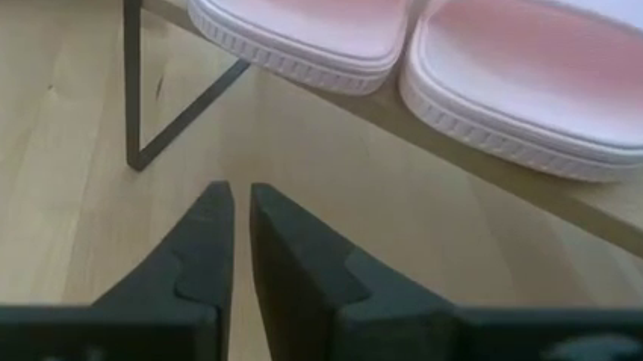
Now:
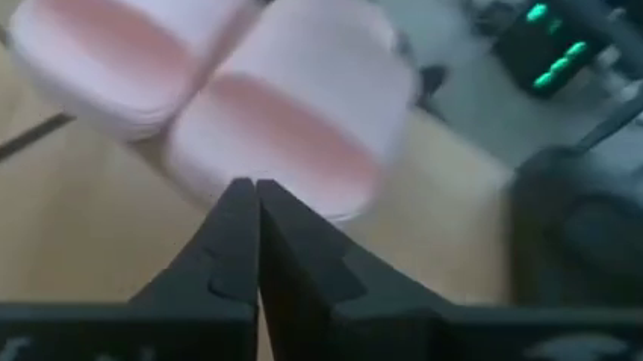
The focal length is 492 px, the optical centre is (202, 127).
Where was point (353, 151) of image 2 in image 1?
out of view
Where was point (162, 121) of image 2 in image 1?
[393, 66]
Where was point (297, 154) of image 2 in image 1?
[575, 75]
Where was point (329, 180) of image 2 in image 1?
[626, 99]
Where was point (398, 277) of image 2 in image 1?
on the gripper
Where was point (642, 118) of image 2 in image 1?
out of view
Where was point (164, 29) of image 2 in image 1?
out of view
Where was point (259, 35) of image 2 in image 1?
out of view
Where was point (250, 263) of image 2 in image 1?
on the gripper
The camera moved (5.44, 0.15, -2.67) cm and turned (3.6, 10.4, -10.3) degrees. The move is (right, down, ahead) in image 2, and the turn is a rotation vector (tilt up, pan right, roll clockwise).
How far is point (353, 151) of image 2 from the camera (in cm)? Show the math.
Same point in image 1: out of view, so can't triangulate
Depth by eye: about 20.8 cm
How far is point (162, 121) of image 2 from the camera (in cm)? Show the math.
Same point in image 1: (393, 66)
Lens distortion: small
Corrected for the turn = (393, 66) rotated by (-3.6, -10.4, 10.3) degrees = (300, 125)
Parallax in x = 300 - 162 = 138 px
Pixels from centre = 300 - 202 = 98 px
Depth = (focal length * move right - pixels from centre * move ahead) / parallax = (492 * 5.44 - 98 * (-2.67)) / 138 = (2676.48 - (-261.66)) / 138 = 2938.14 / 138 = 21.3 cm
